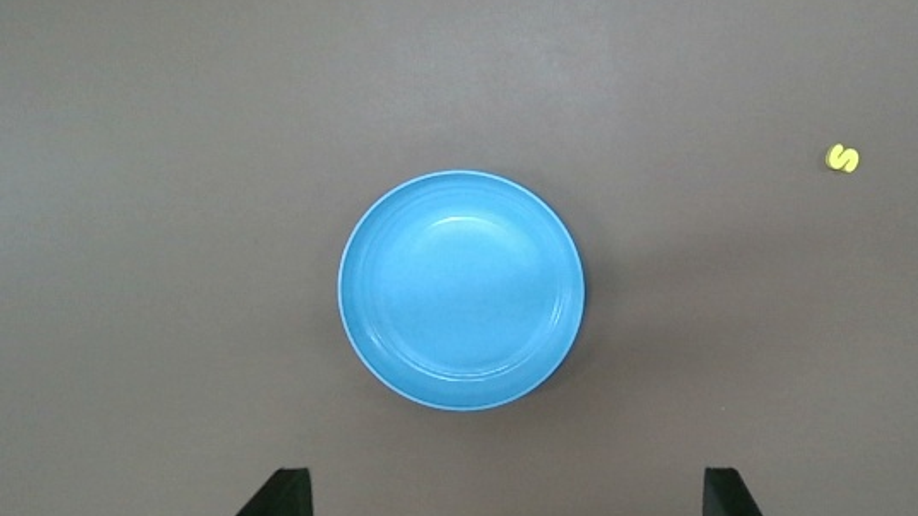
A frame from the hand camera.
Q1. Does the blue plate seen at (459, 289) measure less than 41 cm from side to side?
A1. yes

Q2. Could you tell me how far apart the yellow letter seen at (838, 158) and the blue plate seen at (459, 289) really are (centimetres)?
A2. 33.2 cm

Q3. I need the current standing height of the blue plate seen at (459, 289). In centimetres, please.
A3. 1.8 cm

